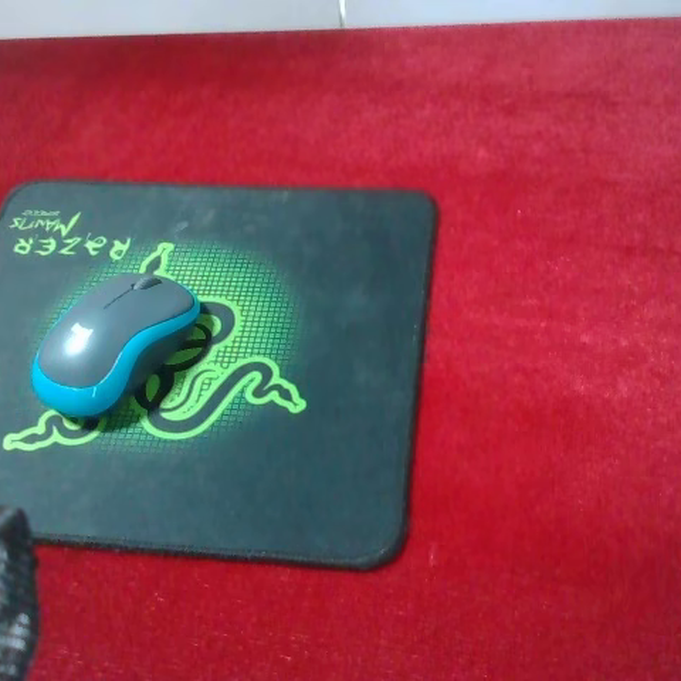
**Question:** Give me the side offset to the mouse seen at (114, 342), measured from the fingertips. (in cm) Positive means right.
**Answer:** -9.9

**Question:** In the direction the gripper is pointing, how far off is the mouse seen at (114, 342), in cm?
**Answer:** 28.0

